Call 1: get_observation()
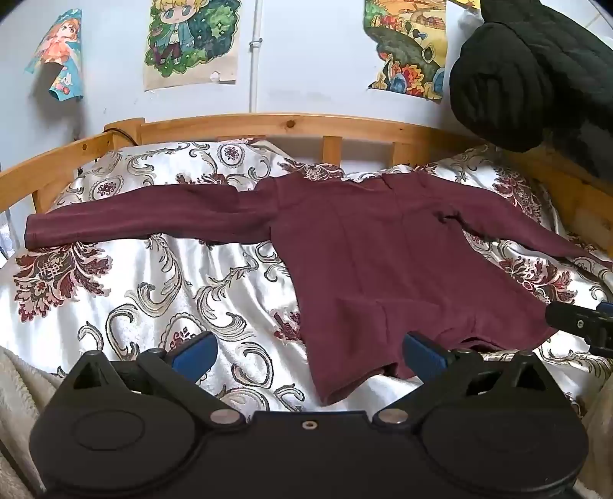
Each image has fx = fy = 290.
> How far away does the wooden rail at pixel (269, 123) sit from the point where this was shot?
64.0 centimetres
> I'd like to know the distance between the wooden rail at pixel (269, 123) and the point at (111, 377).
69.0 centimetres
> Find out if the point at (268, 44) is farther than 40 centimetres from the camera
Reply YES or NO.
YES
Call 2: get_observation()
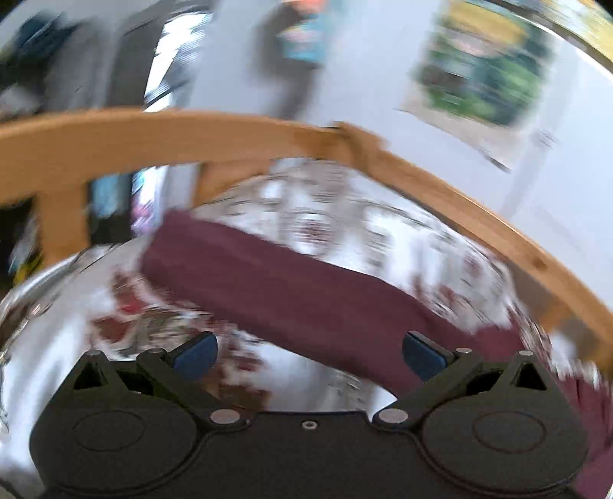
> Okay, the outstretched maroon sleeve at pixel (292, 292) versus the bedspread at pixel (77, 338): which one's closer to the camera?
the bedspread
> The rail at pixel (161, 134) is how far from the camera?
23.0 centimetres
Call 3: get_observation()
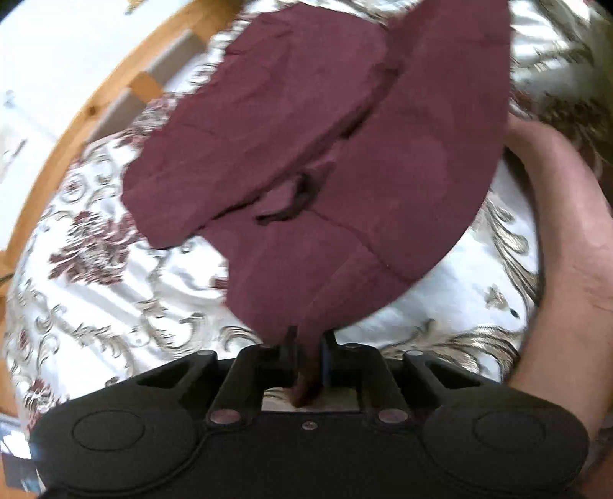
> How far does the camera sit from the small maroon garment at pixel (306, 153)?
25.1 centimetres
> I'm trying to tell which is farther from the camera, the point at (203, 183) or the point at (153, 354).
the point at (203, 183)
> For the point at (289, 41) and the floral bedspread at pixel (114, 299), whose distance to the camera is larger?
the point at (289, 41)
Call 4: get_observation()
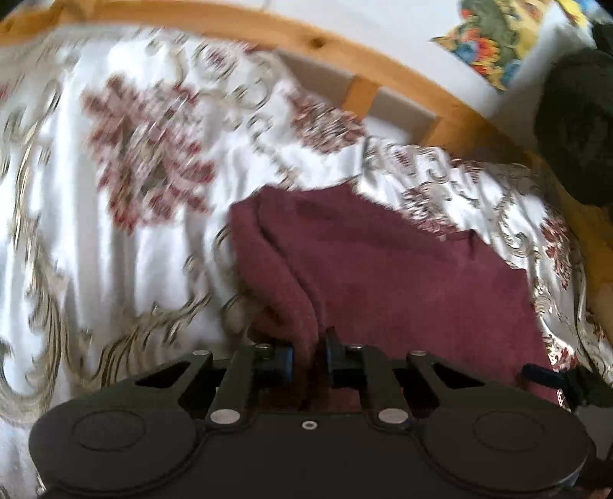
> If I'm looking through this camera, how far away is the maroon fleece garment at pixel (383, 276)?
25.0 centimetres
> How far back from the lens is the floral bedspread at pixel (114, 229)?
16.2 centimetres
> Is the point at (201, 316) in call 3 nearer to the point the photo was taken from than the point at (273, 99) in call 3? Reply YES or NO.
YES
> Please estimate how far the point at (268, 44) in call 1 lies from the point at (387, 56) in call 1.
32.5 centimetres
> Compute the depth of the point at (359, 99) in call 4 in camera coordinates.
44.0 centimetres
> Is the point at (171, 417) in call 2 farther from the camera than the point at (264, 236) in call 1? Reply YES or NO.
NO
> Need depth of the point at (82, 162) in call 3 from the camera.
41.1 centimetres
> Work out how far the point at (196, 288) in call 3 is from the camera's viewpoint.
26.3 centimetres
